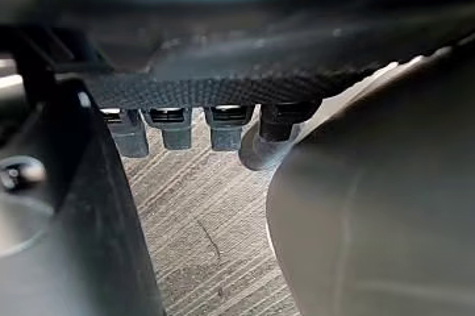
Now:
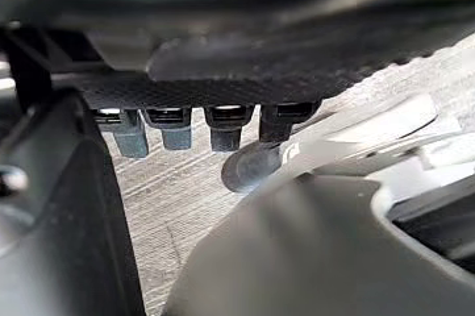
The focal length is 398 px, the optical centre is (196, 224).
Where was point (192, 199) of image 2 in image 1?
[217, 188]
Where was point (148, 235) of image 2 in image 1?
[181, 233]
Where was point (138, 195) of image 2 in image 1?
[163, 197]
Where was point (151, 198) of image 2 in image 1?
[176, 197]
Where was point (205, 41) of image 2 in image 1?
on the gripper
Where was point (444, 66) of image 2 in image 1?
out of view
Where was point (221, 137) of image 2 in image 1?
on the gripper
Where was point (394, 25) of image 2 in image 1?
on the gripper
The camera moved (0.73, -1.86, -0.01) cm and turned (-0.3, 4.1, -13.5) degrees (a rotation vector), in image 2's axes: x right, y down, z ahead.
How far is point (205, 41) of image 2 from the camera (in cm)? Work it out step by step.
In image 1: it moves with the camera, so can't triangulate
Depth ≈ 5.3 cm
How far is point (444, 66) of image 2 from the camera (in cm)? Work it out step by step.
In image 1: out of view, so can't triangulate
Depth ≈ 56.1 cm
